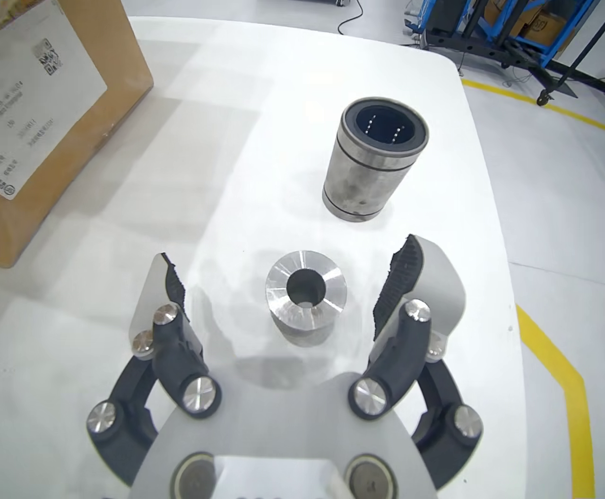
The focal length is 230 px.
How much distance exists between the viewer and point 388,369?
65mm

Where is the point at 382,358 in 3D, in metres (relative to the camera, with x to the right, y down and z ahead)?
(0.028, 0.036, 0.069)

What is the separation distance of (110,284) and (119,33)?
0.22 m

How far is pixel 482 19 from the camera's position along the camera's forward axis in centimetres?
147.3

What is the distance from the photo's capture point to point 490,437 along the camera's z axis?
0.379 ft

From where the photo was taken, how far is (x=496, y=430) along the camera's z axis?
0.12m

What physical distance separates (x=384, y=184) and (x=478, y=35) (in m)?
2.59

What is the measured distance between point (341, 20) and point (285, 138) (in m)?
2.49

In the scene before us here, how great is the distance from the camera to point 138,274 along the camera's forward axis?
15.5 cm

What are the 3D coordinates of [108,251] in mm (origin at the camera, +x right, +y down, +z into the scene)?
(-134, 7, 161)

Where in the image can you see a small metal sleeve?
[306,295]

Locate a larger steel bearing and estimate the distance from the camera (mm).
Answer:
(376, 158), 120 mm

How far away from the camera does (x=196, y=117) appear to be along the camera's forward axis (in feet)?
0.74

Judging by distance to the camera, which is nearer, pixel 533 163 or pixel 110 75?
pixel 110 75

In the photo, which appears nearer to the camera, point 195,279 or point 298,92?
point 195,279

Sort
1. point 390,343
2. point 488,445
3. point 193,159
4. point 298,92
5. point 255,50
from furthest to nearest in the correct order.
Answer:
point 255,50, point 298,92, point 193,159, point 488,445, point 390,343

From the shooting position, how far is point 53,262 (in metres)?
0.16

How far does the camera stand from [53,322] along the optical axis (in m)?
0.14

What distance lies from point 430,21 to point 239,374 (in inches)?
91.76
